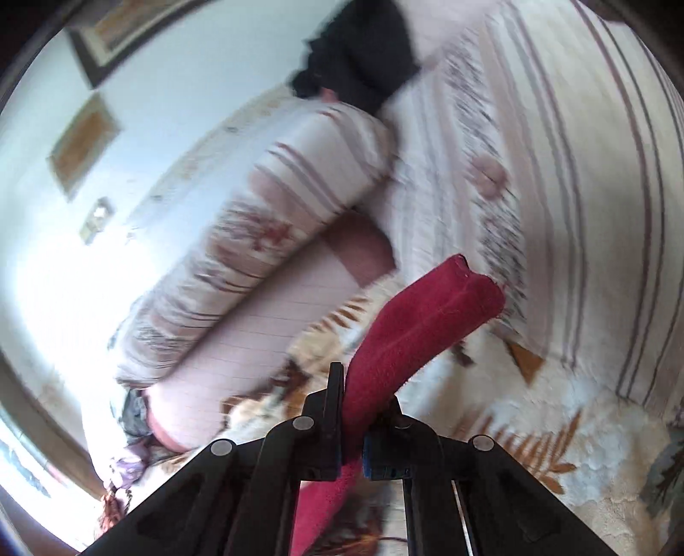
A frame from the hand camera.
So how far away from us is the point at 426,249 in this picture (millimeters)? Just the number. 352
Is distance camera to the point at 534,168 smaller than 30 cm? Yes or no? yes
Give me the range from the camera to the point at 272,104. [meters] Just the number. 0.587
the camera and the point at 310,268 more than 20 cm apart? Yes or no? yes
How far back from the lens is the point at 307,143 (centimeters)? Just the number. 26.7
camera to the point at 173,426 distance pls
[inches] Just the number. 20.7
